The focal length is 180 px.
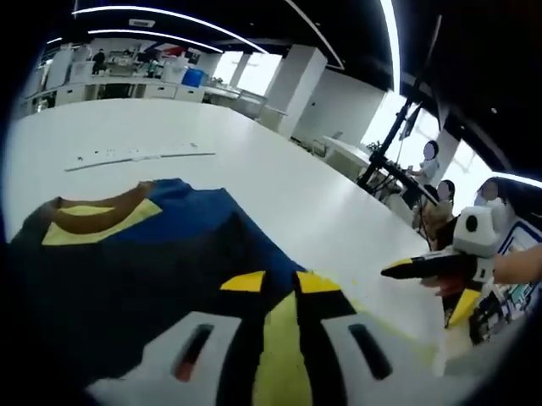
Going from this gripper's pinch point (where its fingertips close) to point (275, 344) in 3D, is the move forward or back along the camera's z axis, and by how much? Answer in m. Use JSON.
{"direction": "back", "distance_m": 0.024}

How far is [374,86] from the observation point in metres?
3.638

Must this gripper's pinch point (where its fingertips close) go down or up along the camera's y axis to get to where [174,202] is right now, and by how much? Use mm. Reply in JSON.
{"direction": "up", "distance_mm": 46}

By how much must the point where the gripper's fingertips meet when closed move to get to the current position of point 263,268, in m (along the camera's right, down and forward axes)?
(-0.012, 0.015, 0.032)

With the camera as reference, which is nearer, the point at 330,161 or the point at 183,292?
the point at 183,292

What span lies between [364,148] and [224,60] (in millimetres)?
6085

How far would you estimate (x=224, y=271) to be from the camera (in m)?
0.138

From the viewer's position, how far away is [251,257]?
16.2 centimetres

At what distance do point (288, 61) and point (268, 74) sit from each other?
48.99 inches

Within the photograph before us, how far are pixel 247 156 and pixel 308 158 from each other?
0.921 feet

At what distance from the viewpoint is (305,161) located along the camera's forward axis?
0.567 meters

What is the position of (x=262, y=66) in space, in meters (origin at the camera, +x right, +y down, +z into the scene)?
(-0.526, -4.222, 4.547)

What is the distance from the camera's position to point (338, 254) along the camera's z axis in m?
0.235

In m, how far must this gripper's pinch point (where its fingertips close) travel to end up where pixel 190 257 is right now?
0.074

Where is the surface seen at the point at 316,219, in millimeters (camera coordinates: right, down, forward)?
(61, 34, 288)

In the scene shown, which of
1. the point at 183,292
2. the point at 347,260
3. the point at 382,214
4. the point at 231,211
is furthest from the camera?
the point at 382,214

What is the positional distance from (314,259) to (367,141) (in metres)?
4.790

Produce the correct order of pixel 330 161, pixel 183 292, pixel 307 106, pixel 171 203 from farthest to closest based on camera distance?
pixel 307 106 > pixel 330 161 > pixel 171 203 > pixel 183 292

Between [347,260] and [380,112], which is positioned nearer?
[347,260]

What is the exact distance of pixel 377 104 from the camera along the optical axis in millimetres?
3754

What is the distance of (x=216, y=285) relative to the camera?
4.90 inches

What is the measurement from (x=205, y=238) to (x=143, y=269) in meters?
0.068

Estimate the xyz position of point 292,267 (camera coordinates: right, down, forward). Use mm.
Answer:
(13, 69, 169)

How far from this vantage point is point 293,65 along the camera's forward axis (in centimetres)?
344.7

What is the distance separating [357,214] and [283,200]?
0.200 metres

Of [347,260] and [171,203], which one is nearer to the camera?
[171,203]

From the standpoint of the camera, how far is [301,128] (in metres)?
4.953
